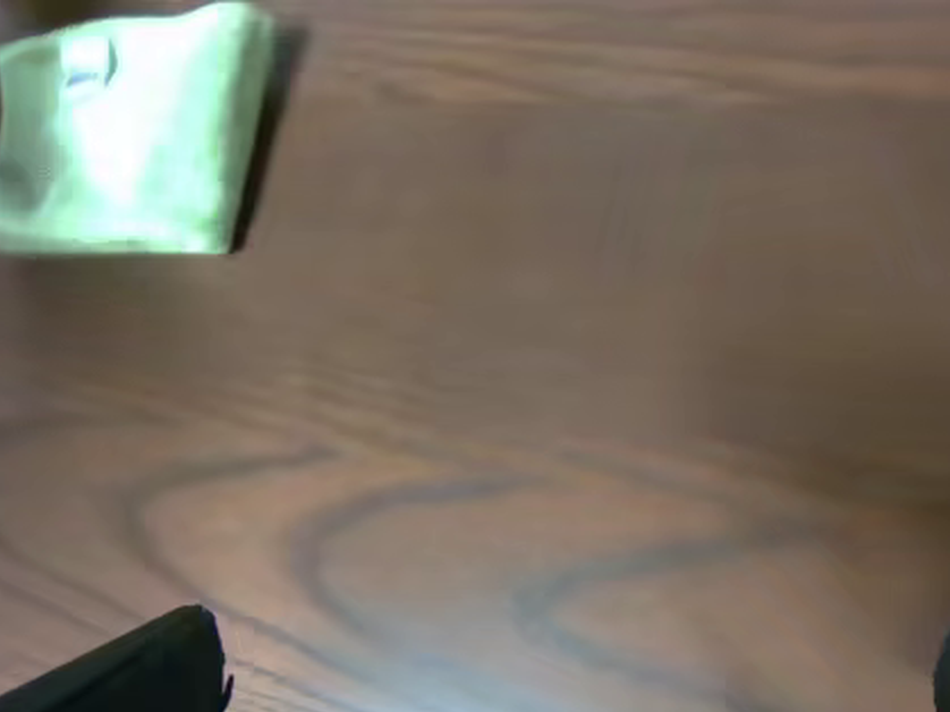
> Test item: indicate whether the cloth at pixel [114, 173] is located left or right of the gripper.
left
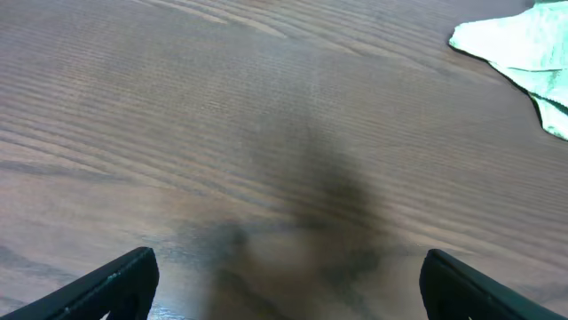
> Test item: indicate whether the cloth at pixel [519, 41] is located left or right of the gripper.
right
